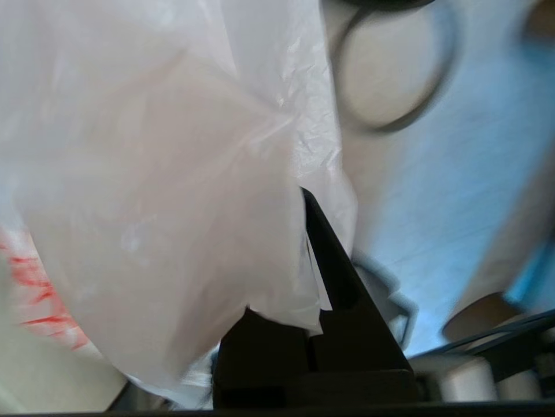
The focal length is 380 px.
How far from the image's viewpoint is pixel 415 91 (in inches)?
29.50

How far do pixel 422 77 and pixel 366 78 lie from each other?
0.123 metres

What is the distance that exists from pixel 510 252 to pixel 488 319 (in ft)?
0.738

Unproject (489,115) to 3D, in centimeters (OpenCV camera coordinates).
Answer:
(45.9, -20.2, 86.1)

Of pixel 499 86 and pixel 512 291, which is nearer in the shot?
pixel 499 86

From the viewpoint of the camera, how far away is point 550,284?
1.310 metres

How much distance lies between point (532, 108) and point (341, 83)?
1.702ft

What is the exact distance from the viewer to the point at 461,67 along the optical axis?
2.497 feet

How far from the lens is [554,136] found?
99.0 cm

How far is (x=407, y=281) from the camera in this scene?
1.063 m

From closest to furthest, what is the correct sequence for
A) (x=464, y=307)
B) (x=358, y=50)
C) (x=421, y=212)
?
(x=358, y=50) < (x=421, y=212) < (x=464, y=307)

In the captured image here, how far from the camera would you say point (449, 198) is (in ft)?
3.133

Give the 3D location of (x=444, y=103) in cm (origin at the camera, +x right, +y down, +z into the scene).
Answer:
(33.4, -21.1, 79.2)

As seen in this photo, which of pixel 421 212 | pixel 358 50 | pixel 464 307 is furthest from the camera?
pixel 464 307

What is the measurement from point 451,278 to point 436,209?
29.4 cm

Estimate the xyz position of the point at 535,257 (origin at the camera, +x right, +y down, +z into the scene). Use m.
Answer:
(0.813, 0.156, 1.256)

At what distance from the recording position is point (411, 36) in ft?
2.246

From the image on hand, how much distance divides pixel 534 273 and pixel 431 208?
0.632m

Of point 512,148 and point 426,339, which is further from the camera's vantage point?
point 426,339

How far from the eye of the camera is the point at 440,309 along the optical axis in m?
1.202

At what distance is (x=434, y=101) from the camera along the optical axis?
77.5cm

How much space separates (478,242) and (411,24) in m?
0.676

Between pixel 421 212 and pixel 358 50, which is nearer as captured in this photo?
pixel 358 50
